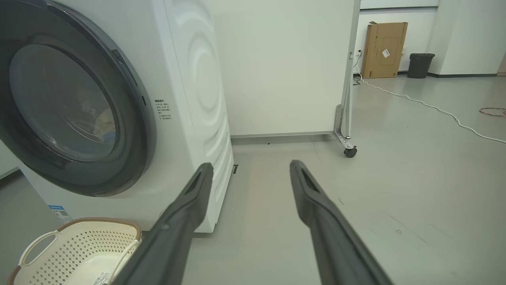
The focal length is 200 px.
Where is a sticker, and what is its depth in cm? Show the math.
Location: (162, 106)
Edges: (160, 99), (165, 119)
Span in pixels = sqrt((165 - 160)^2 + (119 - 99)^2) = 21 px
True span ≈ 4.5 cm
Depth = focal length * true span / span in pixels = 200 * 4.5 / 21 = 42.9 cm
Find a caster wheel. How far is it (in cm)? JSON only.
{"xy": [350, 152], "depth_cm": 99.8}
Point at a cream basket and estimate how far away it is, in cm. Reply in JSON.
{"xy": [88, 251], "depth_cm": 58.9}
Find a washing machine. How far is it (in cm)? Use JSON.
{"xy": [118, 157], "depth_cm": 48.5}
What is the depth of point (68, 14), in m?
0.33
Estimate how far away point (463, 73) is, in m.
2.58
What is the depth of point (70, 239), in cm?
55.8
